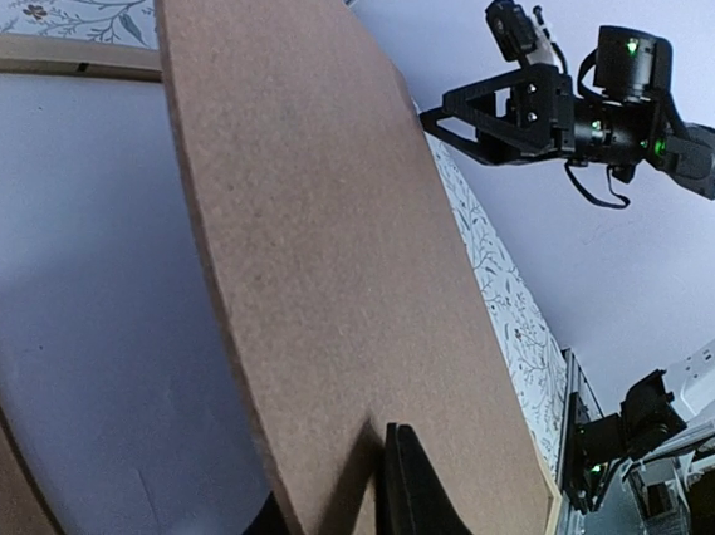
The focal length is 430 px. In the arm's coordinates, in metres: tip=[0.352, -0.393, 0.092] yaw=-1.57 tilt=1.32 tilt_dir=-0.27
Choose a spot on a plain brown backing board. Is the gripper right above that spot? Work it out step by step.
Plain brown backing board: at (353, 320)
Going straight down, the gripper lands at: (204, 469)
Offset right in the picture ≈ -0.015 m, ignoring height (the point only appears right of the landing spot because of the viewpoint)
Offset up in the picture ≈ 0.023 m
Picture right, in the arm's axes = (cos(yaw), sin(yaw)) = (cos(-1.57), sin(-1.57)) = (0.001, -1.000)
Picture up, in the arm's axes = (-sin(yaw), cos(yaw)) = (1.000, 0.001)
Move = offset right × picture right + offset up × picture up = -0.015 × (0.001, -1.000) + 0.023 × (1.000, 0.001) = (0.023, 0.015) m
Goal = tip + move = (0.352, -0.393) + (0.023, 0.015) = (0.375, -0.378) m
Distance to move = √(0.023² + 0.015²) = 0.027 m
Lined up (within 0.02 m)? 0.027 ≥ 0.02, so no
